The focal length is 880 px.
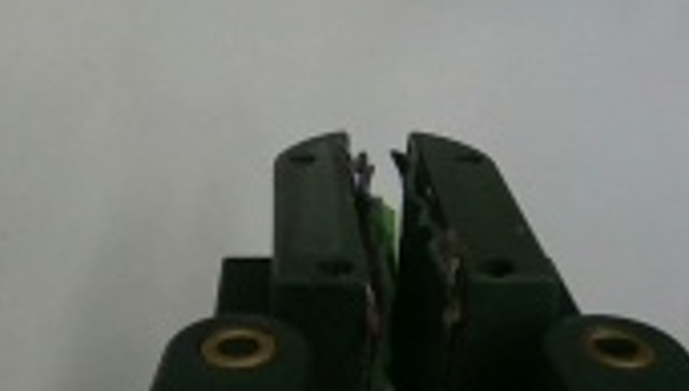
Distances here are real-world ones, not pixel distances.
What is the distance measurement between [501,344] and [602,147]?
0.13 m

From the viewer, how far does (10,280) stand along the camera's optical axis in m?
0.16

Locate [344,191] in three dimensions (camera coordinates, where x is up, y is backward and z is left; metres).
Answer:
(0.000, -0.095, 0.000)

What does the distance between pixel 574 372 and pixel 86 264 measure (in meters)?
0.12

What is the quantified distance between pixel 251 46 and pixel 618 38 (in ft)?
0.29

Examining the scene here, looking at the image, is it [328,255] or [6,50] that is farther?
[6,50]

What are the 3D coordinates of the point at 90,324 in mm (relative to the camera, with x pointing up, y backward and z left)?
(-24, -158, 47)

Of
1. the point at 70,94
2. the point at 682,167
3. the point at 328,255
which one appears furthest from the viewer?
the point at 682,167

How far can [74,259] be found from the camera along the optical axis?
0.16 m

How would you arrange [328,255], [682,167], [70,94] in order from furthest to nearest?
[682,167], [70,94], [328,255]

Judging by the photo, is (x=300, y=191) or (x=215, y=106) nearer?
(x=300, y=191)

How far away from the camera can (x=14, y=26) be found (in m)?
0.18

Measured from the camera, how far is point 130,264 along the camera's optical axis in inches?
6.48

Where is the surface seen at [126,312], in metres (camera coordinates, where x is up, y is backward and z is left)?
(-0.022, -0.160, 0.041)

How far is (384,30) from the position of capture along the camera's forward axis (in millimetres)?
201

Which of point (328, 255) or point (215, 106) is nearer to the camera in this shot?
point (328, 255)

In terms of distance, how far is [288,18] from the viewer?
0.20m

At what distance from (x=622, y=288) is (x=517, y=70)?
2.15 inches

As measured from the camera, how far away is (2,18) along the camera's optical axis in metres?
0.18

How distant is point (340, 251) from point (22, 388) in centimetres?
9.4

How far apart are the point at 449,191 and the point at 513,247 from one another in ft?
0.04

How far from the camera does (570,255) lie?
0.18 m

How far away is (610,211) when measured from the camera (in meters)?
0.19
